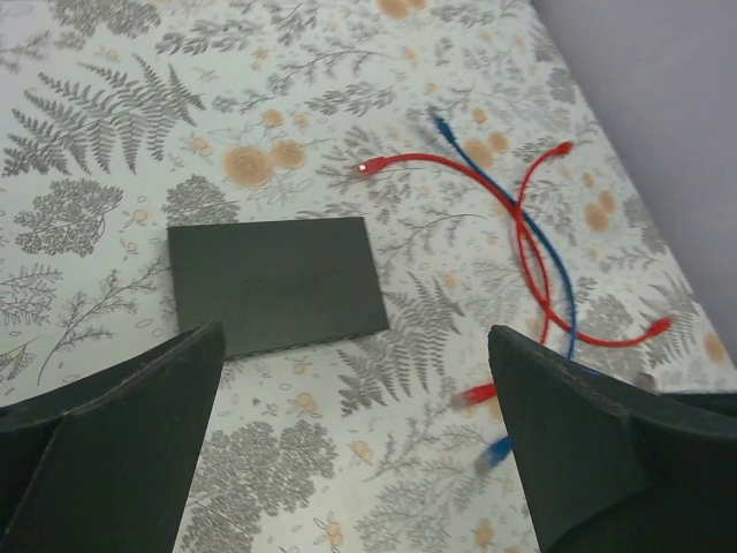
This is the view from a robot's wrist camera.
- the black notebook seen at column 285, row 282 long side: 156 millimetres
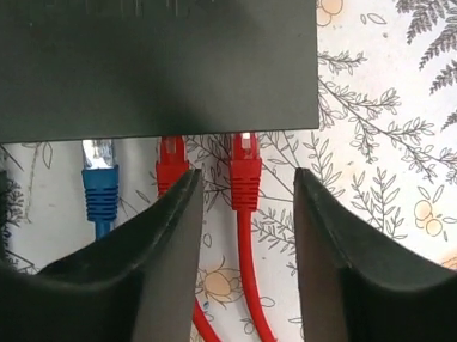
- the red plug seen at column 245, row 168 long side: 33 millimetres
